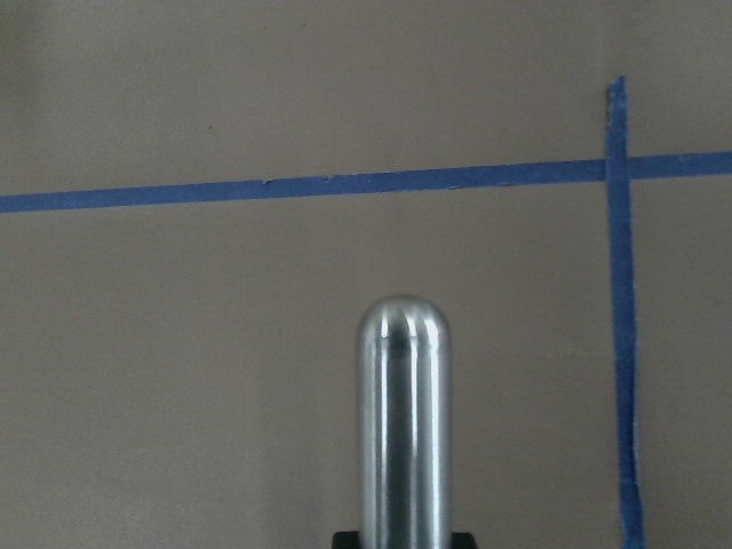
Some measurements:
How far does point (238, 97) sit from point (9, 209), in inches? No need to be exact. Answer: 6
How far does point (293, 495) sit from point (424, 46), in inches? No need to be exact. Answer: 9
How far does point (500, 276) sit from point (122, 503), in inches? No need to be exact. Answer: 9
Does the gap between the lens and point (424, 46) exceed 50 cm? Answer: no
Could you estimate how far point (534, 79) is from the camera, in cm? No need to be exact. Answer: 24
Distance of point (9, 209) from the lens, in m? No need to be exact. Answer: 0.30
